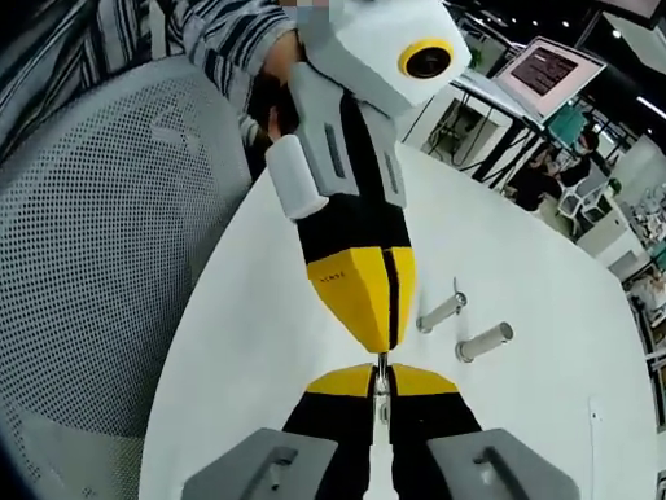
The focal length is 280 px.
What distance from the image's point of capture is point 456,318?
280mm

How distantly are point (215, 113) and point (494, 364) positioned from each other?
0.409m

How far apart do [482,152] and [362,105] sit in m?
2.044

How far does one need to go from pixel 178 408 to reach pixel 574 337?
56.4 cm

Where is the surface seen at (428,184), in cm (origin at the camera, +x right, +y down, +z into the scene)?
(15.6, -10.9, 42.7)

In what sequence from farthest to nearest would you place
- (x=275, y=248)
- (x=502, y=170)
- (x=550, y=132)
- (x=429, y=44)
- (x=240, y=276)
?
(x=502, y=170), (x=550, y=132), (x=275, y=248), (x=240, y=276), (x=429, y=44)

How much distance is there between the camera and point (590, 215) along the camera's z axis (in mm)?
2190

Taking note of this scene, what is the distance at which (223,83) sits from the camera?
0.145 metres

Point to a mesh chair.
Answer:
[52, 316]

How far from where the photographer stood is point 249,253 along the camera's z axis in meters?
0.253

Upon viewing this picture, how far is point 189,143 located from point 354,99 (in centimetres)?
17.3

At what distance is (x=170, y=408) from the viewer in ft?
0.498

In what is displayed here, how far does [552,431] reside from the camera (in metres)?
0.207

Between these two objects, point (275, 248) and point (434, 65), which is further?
point (275, 248)

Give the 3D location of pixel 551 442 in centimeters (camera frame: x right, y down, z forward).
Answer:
(26.5, 25.2, 19.7)

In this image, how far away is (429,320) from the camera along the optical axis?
0.806 ft

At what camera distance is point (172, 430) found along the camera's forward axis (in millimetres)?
142

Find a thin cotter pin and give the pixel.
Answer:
(381,382)

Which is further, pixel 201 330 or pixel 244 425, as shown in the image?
pixel 201 330
